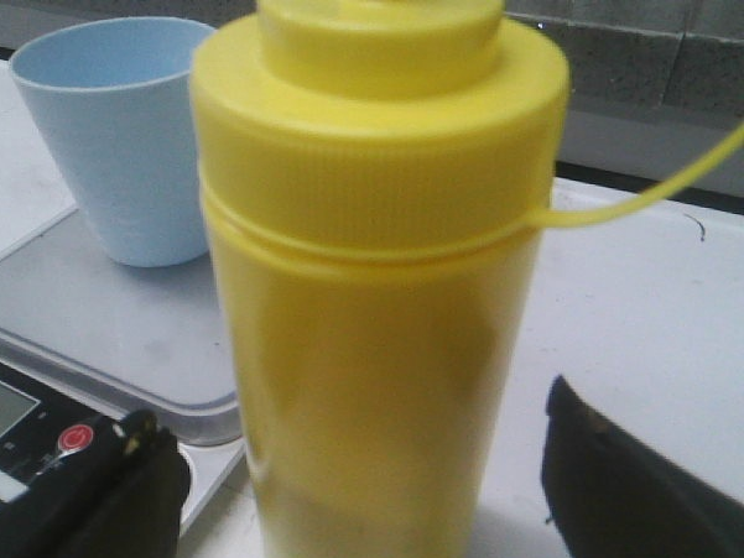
### In standard image coordinates, is the x value of the cup greater than half the image width?
No

### For a viewer looking at a mirror reflection of this photo, which item sits on the left-hand side, the cup or the bottle seen at 379,135?
The bottle

### A robot ignoring depth compares the image sizes of the bottle seen at 379,135 and the cup. Would it overestimate or underestimate the true size of the cup relative to the bottle seen at 379,135?
Underestimate

### If a depth cutoff kept only the closer of the bottle seen at 379,135 and the cup, would the bottle seen at 379,135 be kept?
Yes

